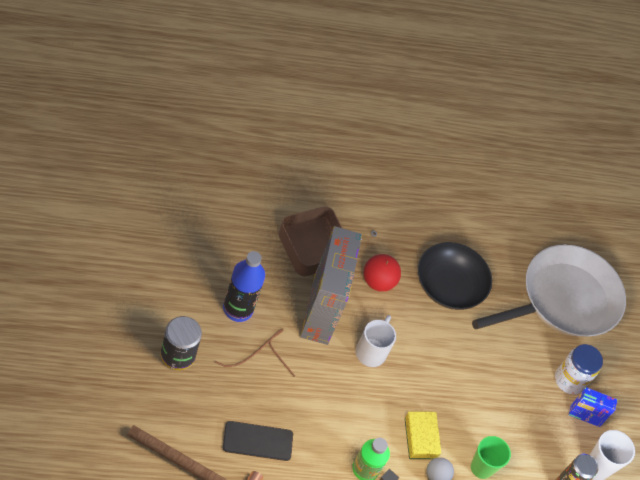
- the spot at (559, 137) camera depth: 3.4 m.
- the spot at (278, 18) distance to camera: 3.4 m.
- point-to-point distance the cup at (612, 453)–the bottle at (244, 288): 0.9 m.
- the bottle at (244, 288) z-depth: 2.8 m.
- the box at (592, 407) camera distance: 2.9 m.
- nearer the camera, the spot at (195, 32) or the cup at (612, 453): The cup at (612, 453).
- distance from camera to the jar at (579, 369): 2.9 m.
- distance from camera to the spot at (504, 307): 3.1 m.
